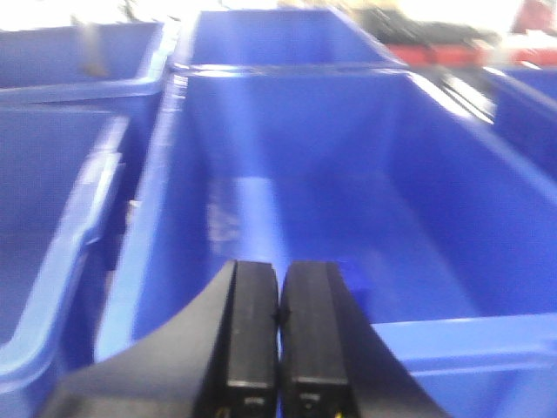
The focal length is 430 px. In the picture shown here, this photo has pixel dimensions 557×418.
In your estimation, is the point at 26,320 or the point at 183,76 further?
the point at 183,76

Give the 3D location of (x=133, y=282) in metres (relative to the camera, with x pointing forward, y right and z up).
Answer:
(0.263, -0.083, -0.057)

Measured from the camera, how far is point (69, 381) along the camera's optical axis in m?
0.060

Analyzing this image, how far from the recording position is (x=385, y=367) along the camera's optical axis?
7.7cm

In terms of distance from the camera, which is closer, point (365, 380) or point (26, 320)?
point (365, 380)

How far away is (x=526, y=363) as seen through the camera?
0.238m

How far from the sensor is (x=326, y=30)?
1.075 meters

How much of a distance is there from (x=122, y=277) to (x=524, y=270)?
348 millimetres

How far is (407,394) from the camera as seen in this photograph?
6.9 centimetres

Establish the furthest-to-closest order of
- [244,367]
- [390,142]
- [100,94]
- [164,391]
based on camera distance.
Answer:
[390,142] > [100,94] > [244,367] > [164,391]

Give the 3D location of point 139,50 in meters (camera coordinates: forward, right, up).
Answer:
(0.796, -0.240, 0.256)

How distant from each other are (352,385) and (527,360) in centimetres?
21.8

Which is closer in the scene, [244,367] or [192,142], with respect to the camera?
[244,367]

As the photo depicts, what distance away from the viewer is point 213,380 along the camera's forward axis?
7.3cm

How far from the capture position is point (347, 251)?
0.551 m

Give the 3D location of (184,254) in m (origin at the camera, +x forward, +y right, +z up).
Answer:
(0.433, -0.086, -0.066)

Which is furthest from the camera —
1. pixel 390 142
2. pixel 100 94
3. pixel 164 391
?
pixel 390 142

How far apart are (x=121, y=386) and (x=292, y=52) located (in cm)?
109.9

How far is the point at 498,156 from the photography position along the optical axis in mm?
429

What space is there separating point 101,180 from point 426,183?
1.341ft

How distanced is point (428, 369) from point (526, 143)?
467 millimetres

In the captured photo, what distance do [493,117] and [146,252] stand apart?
0.582 meters

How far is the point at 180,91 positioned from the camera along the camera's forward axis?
56.5 centimetres
